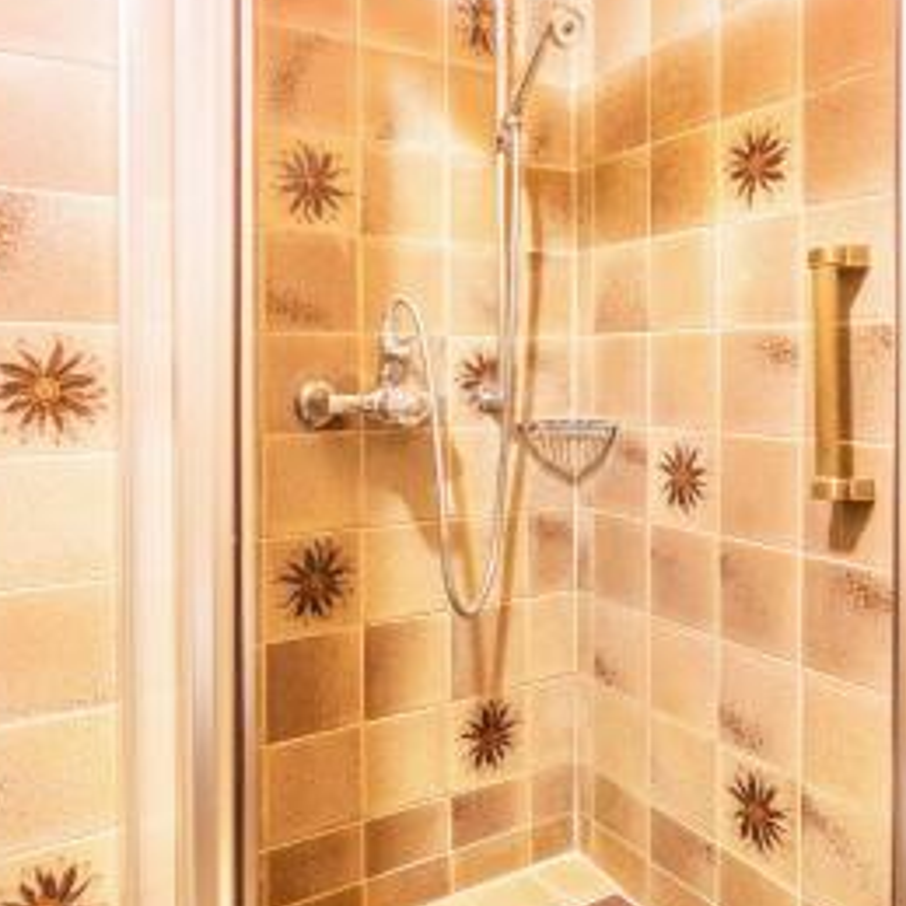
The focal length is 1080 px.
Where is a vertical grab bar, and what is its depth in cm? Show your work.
Position in the image: (834, 372)
Edge pixels: (834, 246), (834, 501)
Size in the image = 501 - 246 = 255 px
True size ~ 31.1 cm
Depth = focal length * true size / size in the image = 1080 * 31.1 / 255 = 131.7 cm
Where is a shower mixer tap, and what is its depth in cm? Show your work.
Position in the image: (376, 400)
Edge pixels: (299, 414), (407, 383)
Size in the image = sqrt((407 - 299)**2 + (414 - 383)**2) = 112 px
True size ~ 15.9 cm
Depth = focal length * true size / size in the image = 1080 * 15.9 / 112 = 153.3 cm
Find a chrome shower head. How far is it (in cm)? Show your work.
Position in the image: (536, 57)
Edge pixels: (505, 124), (571, 8)
Size in the image = sqrt((571 - 505)**2 + (124 - 8)**2) = 133 px
True size ~ 19.1 cm
Depth = focal length * true size / size in the image = 1080 * 19.1 / 133 = 155.1 cm
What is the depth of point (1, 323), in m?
1.056
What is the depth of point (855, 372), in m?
1.330
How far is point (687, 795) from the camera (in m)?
1.599
